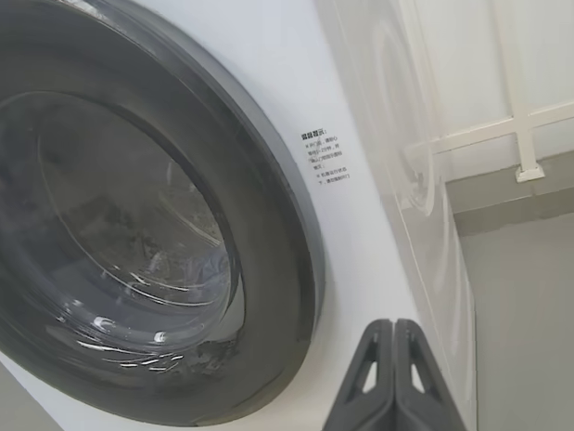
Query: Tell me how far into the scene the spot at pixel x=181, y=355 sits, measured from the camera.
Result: roughly 54.4 centimetres
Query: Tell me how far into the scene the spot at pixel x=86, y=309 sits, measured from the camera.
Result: roughly 61.1 centimetres
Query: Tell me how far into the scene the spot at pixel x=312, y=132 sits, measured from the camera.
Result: roughly 39.4 centimetres
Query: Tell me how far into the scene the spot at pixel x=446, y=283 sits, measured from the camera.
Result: roughly 61.2 centimetres
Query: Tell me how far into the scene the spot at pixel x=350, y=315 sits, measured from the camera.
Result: roughly 45.6 centimetres
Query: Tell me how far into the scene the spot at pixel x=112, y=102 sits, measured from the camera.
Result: roughly 42.5 centimetres
